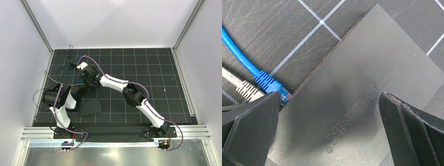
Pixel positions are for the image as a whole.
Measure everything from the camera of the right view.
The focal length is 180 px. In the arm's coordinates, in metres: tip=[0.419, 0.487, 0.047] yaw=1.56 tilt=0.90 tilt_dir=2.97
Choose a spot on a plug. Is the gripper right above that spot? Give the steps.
Plug: at (270, 85)
Going straight down, the gripper lands at: (329, 96)
Gap right in the picture ≈ -0.047 m
Gap up in the picture ≈ 0.008 m
Picture right, in the arm's axes = (cos(yaw), sin(yaw)) = (cos(1.56), sin(1.56)) = (0.011, 1.000)
Picture up, in the arm's axes = (-sin(yaw), cos(yaw)) = (-1.000, 0.011)
Move = gap right · picture right + gap up · picture up = -0.047 · (0.011, 1.000) + 0.008 · (-1.000, 0.011) = (-0.009, -0.047) m
New position = tip + move = (0.419, 0.487) + (-0.009, -0.047) = (0.410, 0.440) m
Length of the move = √((-0.009)² + (-0.047)²) = 0.048 m
Lined up (within 0.02 m)? 0.048 ≥ 0.02, so no
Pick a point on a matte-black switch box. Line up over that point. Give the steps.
Matte-black switch box: at (369, 70)
Going straight down, the gripper lands at: (329, 96)
Gap right in the picture ≈ 0.036 m
Gap up in the picture ≈ 0.021 m
Picture right, in the arm's axes = (cos(yaw), sin(yaw)) = (cos(1.56), sin(1.56)) = (0.011, 1.000)
Picture up, in the arm's axes = (-sin(yaw), cos(yaw)) = (-1.000, 0.011)
Move = gap right · picture right + gap up · picture up = 0.036 · (0.011, 1.000) + 0.021 · (-1.000, 0.011) = (-0.021, 0.036) m
New position = tip + move = (0.419, 0.487) + (-0.021, 0.036) = (0.398, 0.523) m
Length of the move = √((-0.021)² + 0.036²) = 0.042 m
Lined up before moving (within 0.02 m)? 0.042 ≥ 0.02, so no
